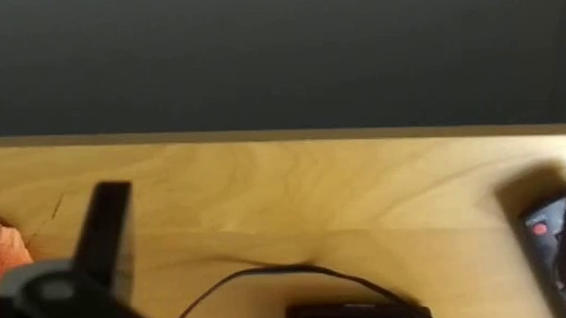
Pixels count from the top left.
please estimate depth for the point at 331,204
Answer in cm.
53.5 centimeters
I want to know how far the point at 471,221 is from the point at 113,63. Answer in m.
0.359 meters
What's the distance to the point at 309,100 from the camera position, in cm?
75.9 centimeters
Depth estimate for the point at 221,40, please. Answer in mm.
730 millimeters
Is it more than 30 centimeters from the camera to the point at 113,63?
yes
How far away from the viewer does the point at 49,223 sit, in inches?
20.4 inches
